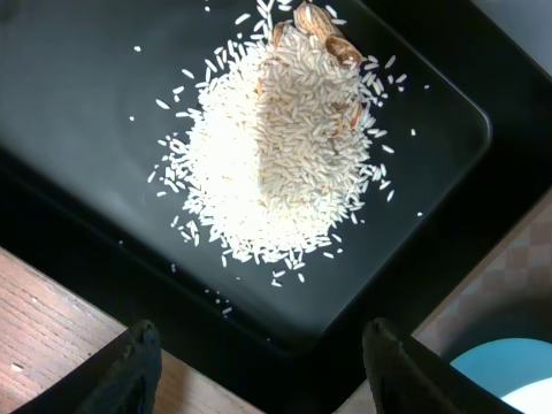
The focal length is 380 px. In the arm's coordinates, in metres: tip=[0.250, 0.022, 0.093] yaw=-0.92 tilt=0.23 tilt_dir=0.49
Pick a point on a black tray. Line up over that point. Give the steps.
Black tray: at (28, 81)
Where the gripper would land: (250, 229)
Error right in the picture ≈ -0.106 m
Error up in the picture ≈ 0.073 m
Picture right, in the arm's axes = (cos(yaw), sin(yaw)) = (cos(-0.92), sin(-0.92)) = (0.606, -0.796)
Picture up, in the arm's axes = (-sin(yaw), cos(yaw)) = (0.796, 0.606)
Move = error right · picture right + error up · picture up = -0.106 · (0.606, -0.796) + 0.073 · (0.796, 0.606) = (-0.006, 0.129) m
Goal = tip + move = (0.250, 0.022) + (-0.006, 0.129) = (0.244, 0.151) m
Length of the move = √((-0.006)² + 0.129²) = 0.129 m
Lined up already (within 0.02 m)? 0.129 ≥ 0.02, so no
